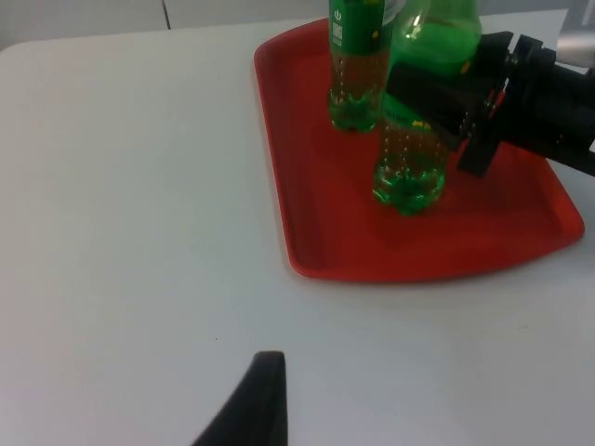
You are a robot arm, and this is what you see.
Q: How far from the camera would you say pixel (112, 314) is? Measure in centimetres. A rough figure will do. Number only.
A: 46
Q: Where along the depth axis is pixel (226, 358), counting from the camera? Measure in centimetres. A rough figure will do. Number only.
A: 43
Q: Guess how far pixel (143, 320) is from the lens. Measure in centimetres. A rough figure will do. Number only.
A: 45
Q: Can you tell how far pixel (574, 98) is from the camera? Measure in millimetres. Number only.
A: 375
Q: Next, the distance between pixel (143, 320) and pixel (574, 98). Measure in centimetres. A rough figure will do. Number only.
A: 35
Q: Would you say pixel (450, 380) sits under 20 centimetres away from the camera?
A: Nope
